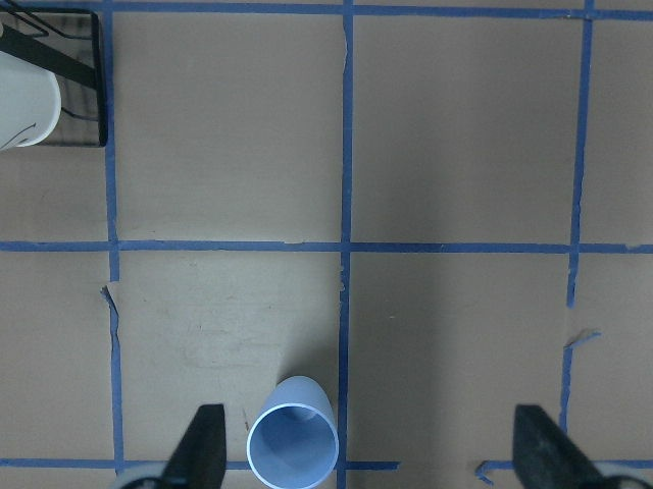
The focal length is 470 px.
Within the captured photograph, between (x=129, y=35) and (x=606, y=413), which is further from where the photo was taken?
(x=606, y=413)

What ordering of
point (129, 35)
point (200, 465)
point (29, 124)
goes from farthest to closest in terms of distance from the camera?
1. point (129, 35)
2. point (29, 124)
3. point (200, 465)

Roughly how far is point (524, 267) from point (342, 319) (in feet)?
0.657

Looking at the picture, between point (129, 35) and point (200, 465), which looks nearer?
point (200, 465)

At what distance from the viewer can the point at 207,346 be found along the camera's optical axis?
19.83 inches

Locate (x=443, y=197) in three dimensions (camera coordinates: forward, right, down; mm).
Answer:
(492, 119, -51)

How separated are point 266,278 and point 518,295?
26.7cm

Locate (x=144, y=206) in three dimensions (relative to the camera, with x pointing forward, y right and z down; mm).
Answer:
(490, -191, -42)

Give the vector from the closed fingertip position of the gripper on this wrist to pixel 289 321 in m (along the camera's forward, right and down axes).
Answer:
(0.342, -0.055, 0.022)

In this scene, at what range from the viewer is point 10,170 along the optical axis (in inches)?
19.05

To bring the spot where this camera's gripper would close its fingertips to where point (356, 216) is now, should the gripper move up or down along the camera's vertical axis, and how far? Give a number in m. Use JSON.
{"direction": "up", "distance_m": 0.089}

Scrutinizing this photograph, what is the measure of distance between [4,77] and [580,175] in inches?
20.89

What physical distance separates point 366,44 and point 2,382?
20.59 inches

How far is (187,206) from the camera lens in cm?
49.0

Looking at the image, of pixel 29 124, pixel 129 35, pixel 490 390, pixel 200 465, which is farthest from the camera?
pixel 490 390

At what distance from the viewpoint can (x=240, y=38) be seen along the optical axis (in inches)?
18.74

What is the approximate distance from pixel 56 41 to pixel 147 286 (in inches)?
10.20

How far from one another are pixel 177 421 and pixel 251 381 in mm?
92

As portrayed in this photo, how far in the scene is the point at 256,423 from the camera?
1.319ft

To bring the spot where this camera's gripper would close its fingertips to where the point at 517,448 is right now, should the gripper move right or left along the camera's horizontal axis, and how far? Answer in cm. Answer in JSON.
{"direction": "right", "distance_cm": 4.4}

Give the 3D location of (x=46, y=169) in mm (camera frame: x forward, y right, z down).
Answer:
(485, -290, -79)

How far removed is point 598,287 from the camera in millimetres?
502

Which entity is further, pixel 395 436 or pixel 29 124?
pixel 395 436

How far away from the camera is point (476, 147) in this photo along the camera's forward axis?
1.602ft

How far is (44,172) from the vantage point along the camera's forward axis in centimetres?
48.5

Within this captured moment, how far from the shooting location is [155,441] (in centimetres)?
51.2

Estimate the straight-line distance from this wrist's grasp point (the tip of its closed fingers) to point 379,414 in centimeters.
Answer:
37.5
